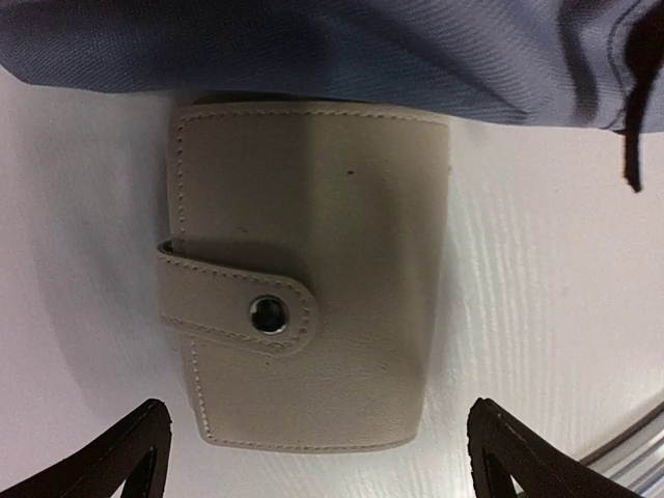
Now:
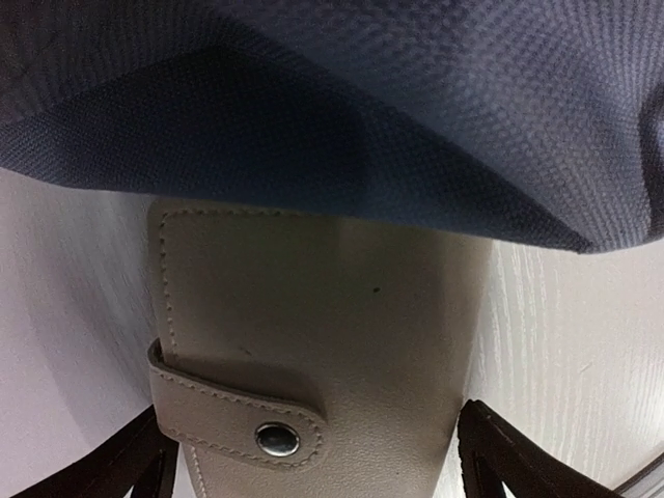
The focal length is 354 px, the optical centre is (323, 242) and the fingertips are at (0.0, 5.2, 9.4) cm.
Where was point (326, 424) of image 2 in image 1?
[313, 298]
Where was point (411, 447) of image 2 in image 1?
[393, 337]
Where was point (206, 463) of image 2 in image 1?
[203, 358]
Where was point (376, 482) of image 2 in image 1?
[363, 378]
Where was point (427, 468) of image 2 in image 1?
[410, 368]
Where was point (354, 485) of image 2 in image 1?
[342, 380]
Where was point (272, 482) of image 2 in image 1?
[265, 378]
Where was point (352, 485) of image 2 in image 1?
[340, 380]
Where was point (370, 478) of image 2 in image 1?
[357, 372]
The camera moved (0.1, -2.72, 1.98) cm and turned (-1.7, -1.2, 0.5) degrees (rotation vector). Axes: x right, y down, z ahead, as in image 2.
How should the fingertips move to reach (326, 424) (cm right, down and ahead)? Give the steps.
Same point in image 1: (313, 298)
Lens distortion: too large to triangulate
Depth by eye ≈ 7.0 cm
Right of the camera ≈ 0.1 cm
Down from the camera ≈ 4.0 cm
From the fingertips = (right, down, depth) - fingertips = (0.1, 4.0, 7.0) - (0.0, 5.2, 9.4) = (0.1, -1.2, -2.4) cm
Between the fingers? no
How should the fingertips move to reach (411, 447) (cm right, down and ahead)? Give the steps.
Same point in image 1: (393, 337)
Lens distortion: too large to triangulate
Depth by eye ≈ 7.4 cm
Right of the camera ≈ 2.1 cm
Down from the camera ≈ 5.0 cm
From the fingertips = (right, down, depth) - fingertips = (2.1, 5.0, 7.4) - (0.0, 5.2, 9.4) = (2.1, -0.2, -2.0) cm
Between the fingers? maybe
